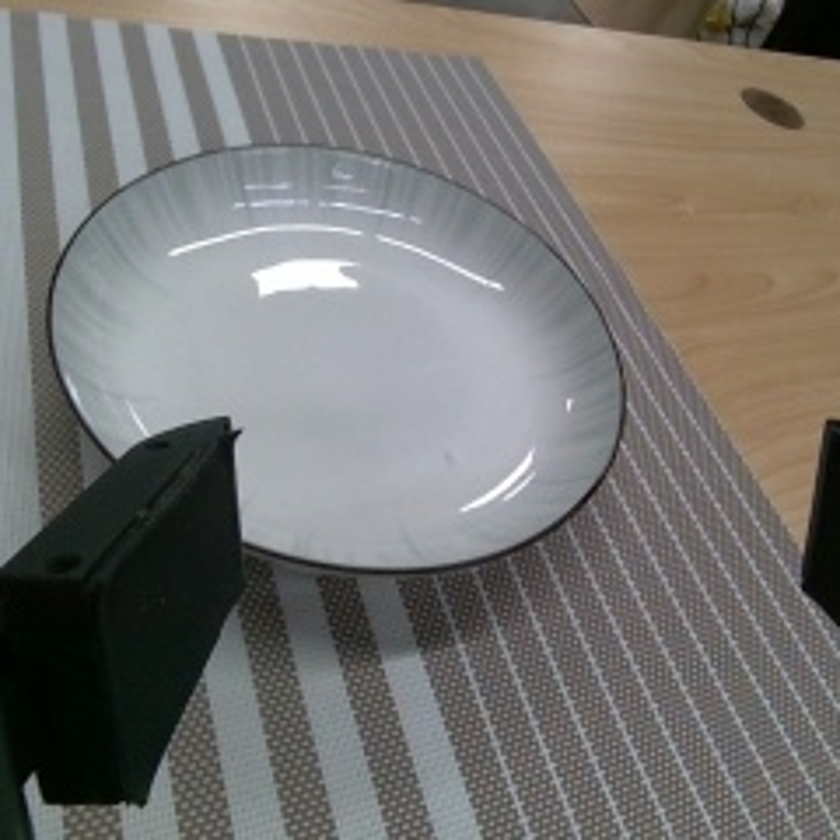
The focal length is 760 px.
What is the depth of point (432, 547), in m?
0.218
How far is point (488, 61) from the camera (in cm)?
44.2
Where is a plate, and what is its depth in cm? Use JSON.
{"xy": [302, 292], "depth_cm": 27.6}
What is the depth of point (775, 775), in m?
0.219
